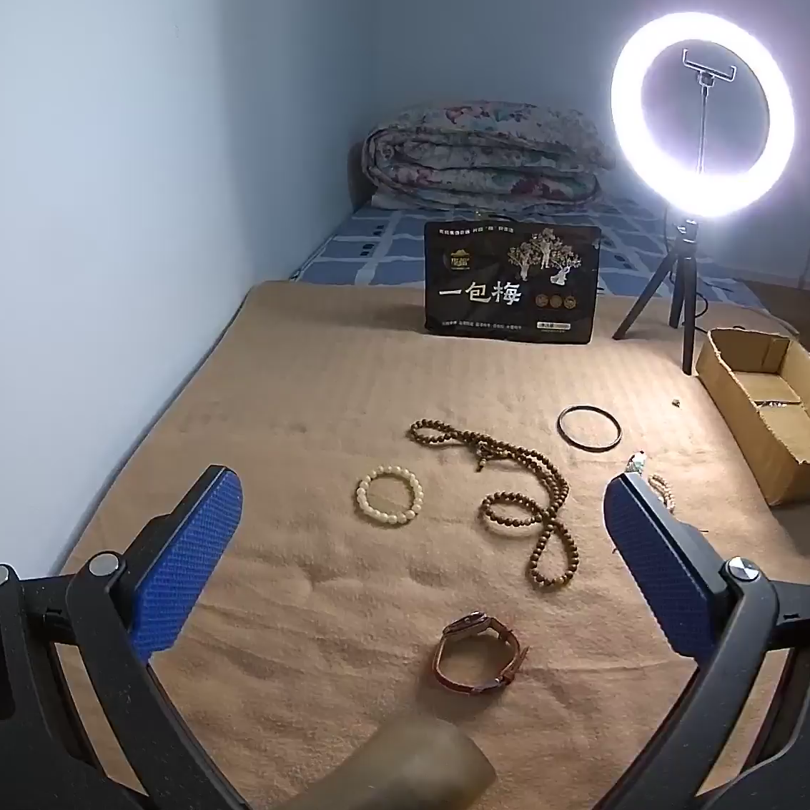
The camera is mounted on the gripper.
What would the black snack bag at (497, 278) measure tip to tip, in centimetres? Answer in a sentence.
The maximum extent of the black snack bag at (497, 278) is roughly 23.7 centimetres.

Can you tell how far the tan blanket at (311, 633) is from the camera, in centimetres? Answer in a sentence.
The tan blanket at (311, 633) sits 25.9 centimetres from the camera.

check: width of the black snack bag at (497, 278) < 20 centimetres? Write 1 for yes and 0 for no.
1

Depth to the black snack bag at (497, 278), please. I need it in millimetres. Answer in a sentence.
The range from the camera to the black snack bag at (497, 278) is 585 millimetres.

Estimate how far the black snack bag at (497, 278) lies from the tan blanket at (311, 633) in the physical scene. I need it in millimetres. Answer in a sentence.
distance from the tan blanket at (311, 633) to the black snack bag at (497, 278) is roughly 478 millimetres

